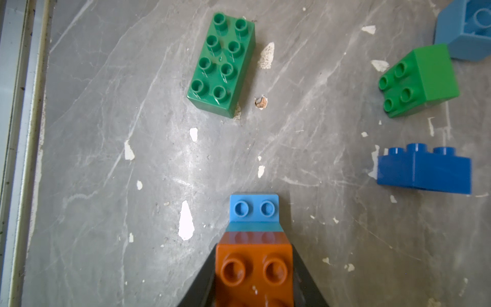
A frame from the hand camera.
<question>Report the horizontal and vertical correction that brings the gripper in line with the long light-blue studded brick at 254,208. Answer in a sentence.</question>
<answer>In the plane normal to the approach direction, the tool must move to align with the long light-blue studded brick at 254,208 by 0.001 metres right and 0.012 metres up.</answer>
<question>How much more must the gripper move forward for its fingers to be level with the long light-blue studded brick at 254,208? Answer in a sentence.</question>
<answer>Only counting the approach direction, the long light-blue studded brick at 254,208 is forward of the fingertip plane by 0.019 metres.</answer>
